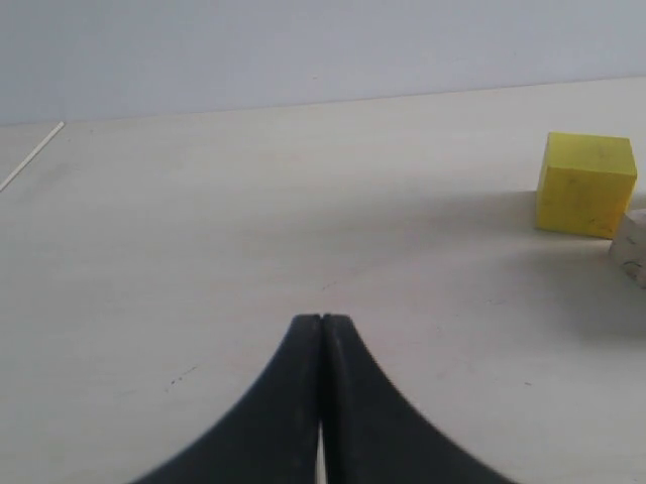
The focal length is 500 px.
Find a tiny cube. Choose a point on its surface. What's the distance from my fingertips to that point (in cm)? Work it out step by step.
Where the fingertips would meet: pixel (327, 351), depth ≈ 12.0 cm
Tiny cube: pixel (588, 173), depth ≈ 36.8 cm
Forward = object depth - fingertip depth = 36.8 - 12.0 = 24.8 cm
Right of the fingertips ≈ 19.5 cm
Down from the fingertips ≈ -6.5 cm
Total distance = √(forward² + right² + down²) = √(24.8² + 19.5² + (-6.5)²) = 32.2 cm
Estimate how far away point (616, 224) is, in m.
0.384
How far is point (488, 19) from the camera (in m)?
0.599
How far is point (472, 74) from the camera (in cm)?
64.0
